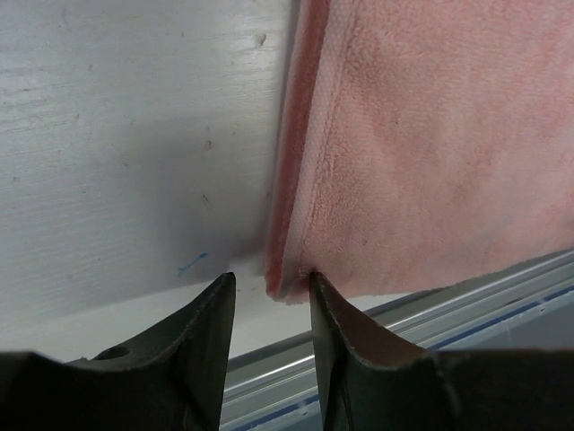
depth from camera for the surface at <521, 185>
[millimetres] About 180 mm.
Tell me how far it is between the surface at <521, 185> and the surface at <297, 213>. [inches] About 5.0 in.
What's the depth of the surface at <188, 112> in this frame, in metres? About 0.109 m.
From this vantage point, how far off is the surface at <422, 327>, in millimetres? About 269 mm.
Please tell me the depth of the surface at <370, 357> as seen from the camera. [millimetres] About 66 mm.
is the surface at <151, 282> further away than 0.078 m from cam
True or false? True.
